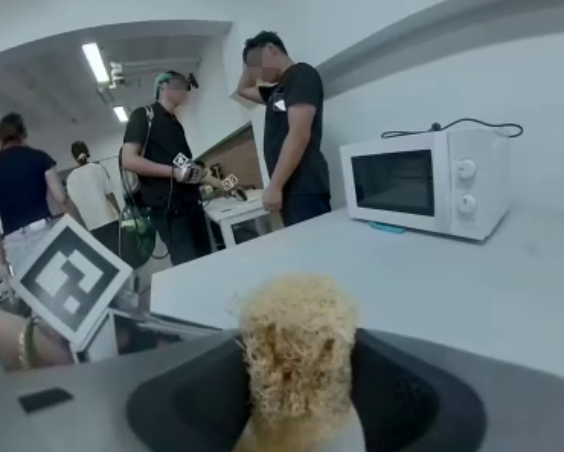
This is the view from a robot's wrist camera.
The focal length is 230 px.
- checking depth order, the surface at (459,258) or the surface at (141,332) nearer the camera?
- The surface at (141,332).
- Checking: how far is the loofah at (298,347) from my camera right now?
- Approx. 8.3 centimetres.
- distance camera the surface at (275,243)
- Approx. 71.5 centimetres.
- I'd like the distance from the camera to the surface at (305,208).
- Approx. 104.7 centimetres.
- Report the depth value at the surface at (130,96).
- Approx. 356.7 centimetres.
